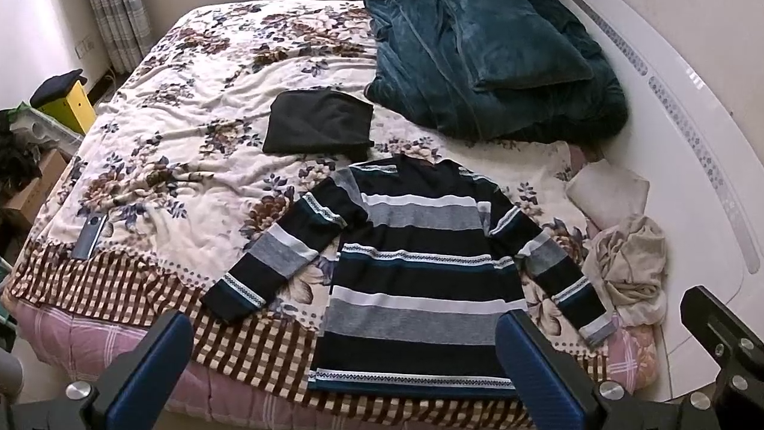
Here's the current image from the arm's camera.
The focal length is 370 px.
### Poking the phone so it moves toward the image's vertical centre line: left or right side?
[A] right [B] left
[B]

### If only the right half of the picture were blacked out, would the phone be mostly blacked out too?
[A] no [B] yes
[A]

